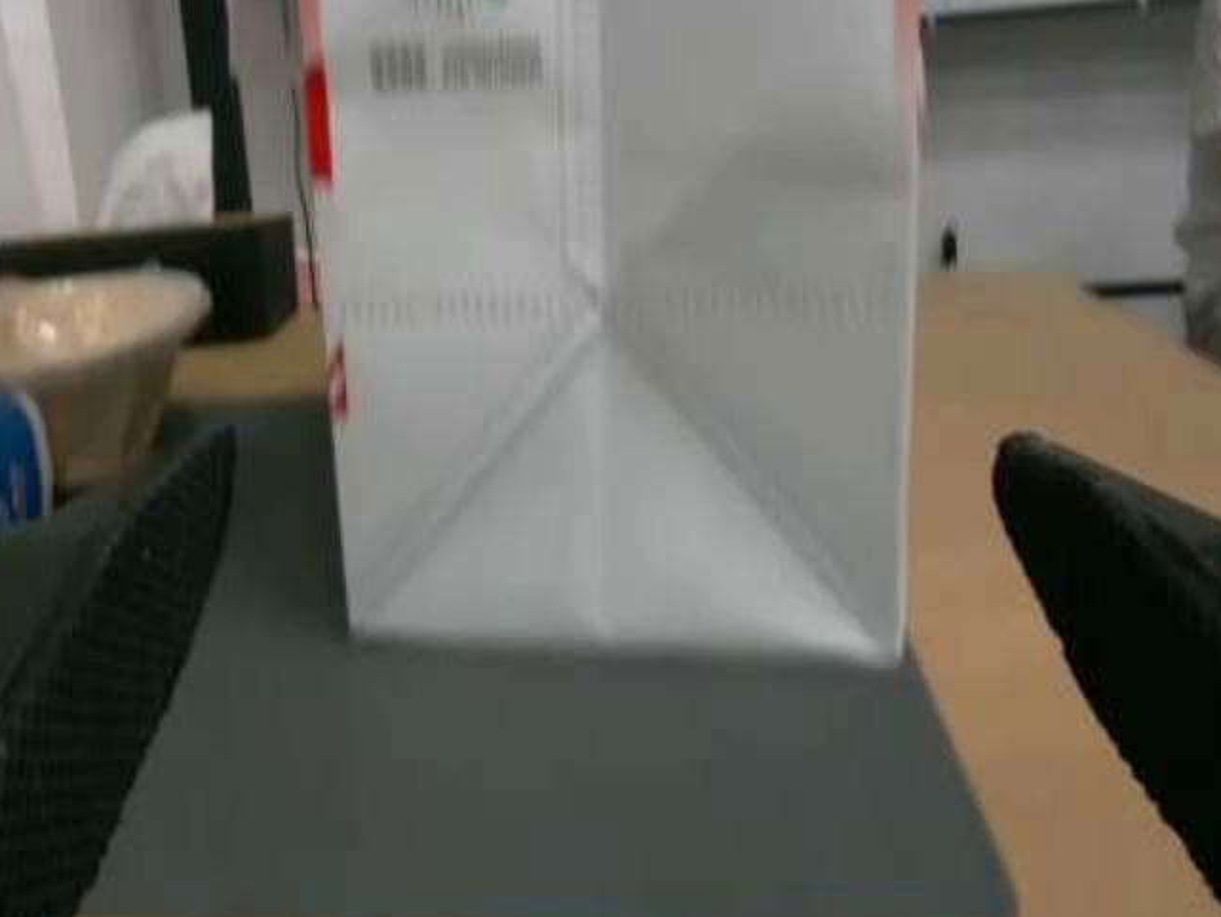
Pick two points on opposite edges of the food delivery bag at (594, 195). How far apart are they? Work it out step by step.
Physical size ≈ 18.8 cm
Edges: (316, 195), (917, 195)
Apparent size = 917 − 316 = 601 px
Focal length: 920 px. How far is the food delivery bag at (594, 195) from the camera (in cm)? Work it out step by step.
Distance = focal length × physical size / apparent size = 920 × 18.8 / 601 = 28.8 cm
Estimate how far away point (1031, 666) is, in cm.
27.3
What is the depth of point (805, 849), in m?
0.221
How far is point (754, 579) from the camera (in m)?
0.296
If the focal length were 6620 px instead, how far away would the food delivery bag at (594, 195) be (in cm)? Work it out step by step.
Distance = focal length × physical size / apparent size = 6620 × 18.8 / 601 = 207.1 cm
